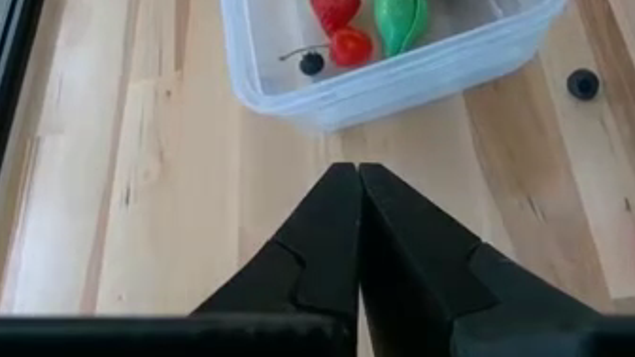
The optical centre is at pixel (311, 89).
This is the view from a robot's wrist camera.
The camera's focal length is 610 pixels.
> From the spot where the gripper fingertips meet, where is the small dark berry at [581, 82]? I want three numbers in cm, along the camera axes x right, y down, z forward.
(12.6, -2.2, 19.8)
